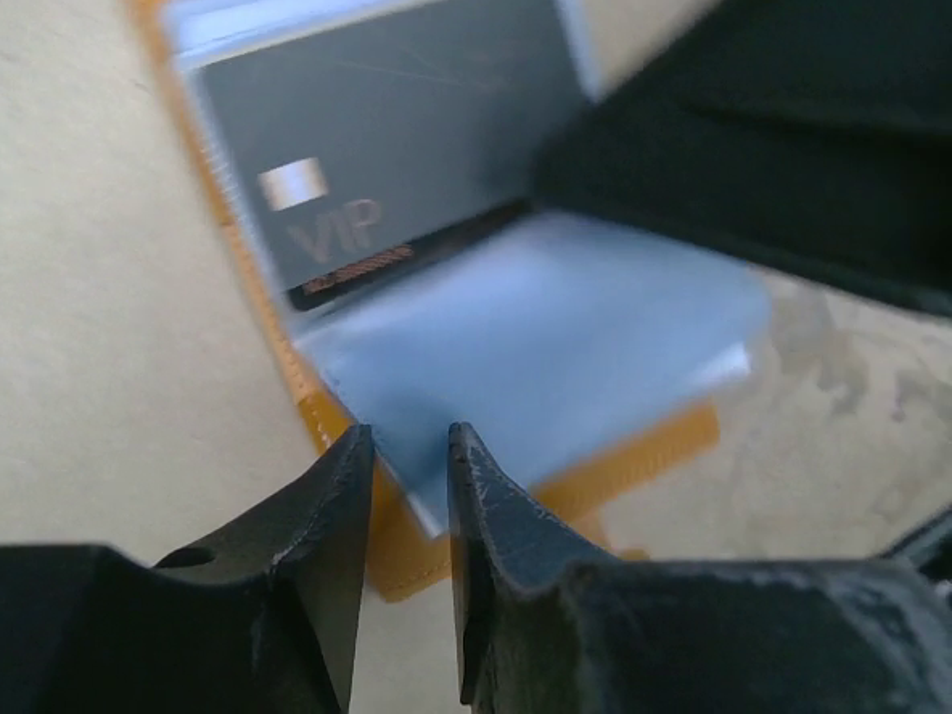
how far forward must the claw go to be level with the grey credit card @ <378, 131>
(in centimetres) approximately 4.6 centimetres
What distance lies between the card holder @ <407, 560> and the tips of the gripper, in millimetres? approximately 35 millimetres
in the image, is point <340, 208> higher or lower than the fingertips higher
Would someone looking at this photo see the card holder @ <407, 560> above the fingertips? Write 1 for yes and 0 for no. 0
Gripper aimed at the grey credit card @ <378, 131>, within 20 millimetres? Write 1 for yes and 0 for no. 0
